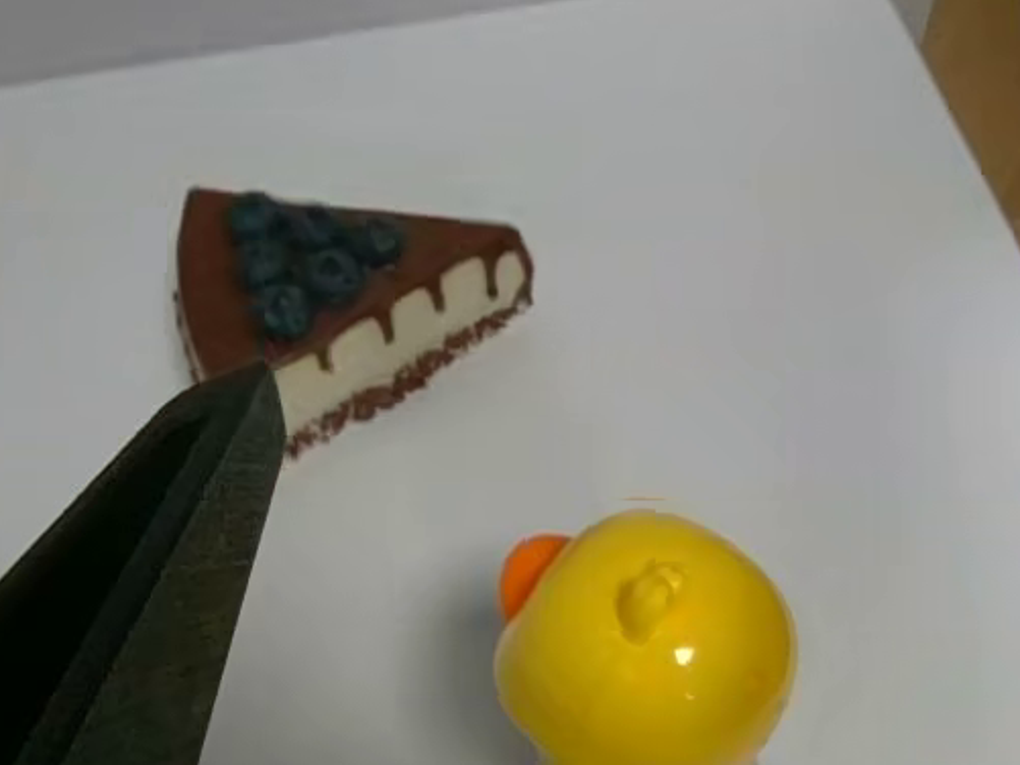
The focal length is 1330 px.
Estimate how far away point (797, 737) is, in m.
0.343
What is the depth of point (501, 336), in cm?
40.1
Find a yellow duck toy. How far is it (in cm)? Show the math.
Pixel: (650, 648)
Endpoints: (521, 732), (767, 734)
Apparent size = sqrt((767 - 521)^2 + (734 - 732)^2) = 246 px
Physical size ≈ 4.4 cm
Depth = focal length * physical size / apparent size = 1330 * 4.4 / 246 = 23.8 cm
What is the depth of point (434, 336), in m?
0.374
